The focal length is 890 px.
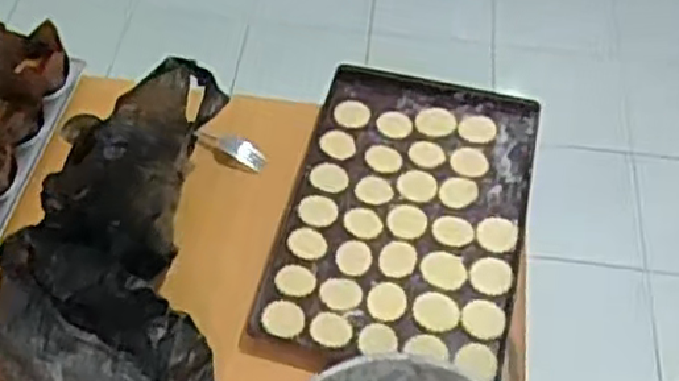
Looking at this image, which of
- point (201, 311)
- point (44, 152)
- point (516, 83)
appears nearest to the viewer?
point (201, 311)

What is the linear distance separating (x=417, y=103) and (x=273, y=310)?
1.032 ft

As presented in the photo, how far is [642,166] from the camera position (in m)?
2.002

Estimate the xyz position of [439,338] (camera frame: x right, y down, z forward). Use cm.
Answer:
(9.6, 14.1, 87.8)

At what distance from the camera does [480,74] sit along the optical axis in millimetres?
2543

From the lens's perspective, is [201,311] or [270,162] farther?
[270,162]

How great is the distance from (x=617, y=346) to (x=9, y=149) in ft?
4.437

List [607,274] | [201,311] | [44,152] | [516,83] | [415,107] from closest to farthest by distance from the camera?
[201,311]
[44,152]
[415,107]
[607,274]
[516,83]

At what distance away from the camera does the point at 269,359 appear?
2.783ft

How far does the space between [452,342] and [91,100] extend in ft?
1.560

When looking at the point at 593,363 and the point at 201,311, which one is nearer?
the point at 201,311

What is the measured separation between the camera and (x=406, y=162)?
99.0 centimetres

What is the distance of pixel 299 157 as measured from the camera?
98.5 cm

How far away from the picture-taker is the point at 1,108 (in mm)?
904

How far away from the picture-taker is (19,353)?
75.5cm

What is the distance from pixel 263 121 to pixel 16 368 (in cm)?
38.8

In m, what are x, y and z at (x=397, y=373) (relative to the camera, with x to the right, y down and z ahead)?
(0.049, 0.156, 0.779)

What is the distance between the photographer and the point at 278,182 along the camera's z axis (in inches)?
38.09

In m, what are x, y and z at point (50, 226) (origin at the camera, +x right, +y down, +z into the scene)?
(-0.250, 0.031, 0.763)

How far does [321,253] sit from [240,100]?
8.68 inches

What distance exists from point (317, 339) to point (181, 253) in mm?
155

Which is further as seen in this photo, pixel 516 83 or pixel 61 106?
pixel 516 83

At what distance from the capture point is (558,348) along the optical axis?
182.8cm
